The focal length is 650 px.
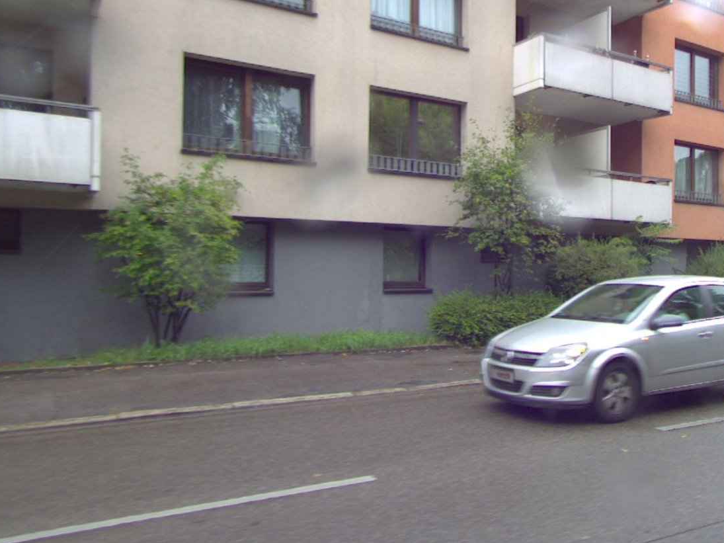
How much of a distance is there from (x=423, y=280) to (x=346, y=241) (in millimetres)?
2089

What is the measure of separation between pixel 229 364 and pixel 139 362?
1288 mm

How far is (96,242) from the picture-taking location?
1079 centimetres

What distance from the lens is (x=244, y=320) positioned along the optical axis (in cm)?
1245

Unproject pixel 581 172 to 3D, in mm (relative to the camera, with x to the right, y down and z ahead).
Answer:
(5008, -2157, 14302)

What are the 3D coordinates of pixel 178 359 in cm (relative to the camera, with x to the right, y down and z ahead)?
(-272, 127, 1037)

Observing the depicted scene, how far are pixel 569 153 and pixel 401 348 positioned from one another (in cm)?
743

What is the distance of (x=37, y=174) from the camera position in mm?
9762

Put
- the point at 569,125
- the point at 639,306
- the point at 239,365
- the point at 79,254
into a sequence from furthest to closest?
the point at 569,125
the point at 79,254
the point at 239,365
the point at 639,306

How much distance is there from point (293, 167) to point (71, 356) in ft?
15.5

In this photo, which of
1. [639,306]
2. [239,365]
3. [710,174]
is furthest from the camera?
[710,174]

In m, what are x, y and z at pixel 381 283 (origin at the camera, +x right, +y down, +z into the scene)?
(0.45, 0.25, 13.93)

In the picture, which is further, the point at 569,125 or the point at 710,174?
the point at 710,174

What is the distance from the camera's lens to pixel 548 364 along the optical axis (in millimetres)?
6570

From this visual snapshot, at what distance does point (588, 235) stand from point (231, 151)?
7.93m

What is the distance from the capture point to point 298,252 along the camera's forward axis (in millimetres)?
12853

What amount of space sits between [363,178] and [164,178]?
370cm

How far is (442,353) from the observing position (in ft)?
36.0

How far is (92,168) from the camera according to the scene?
10.1 metres

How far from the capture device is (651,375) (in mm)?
6661

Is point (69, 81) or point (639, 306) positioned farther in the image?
point (69, 81)

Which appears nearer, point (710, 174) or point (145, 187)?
point (145, 187)

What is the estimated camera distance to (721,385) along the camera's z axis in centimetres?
793
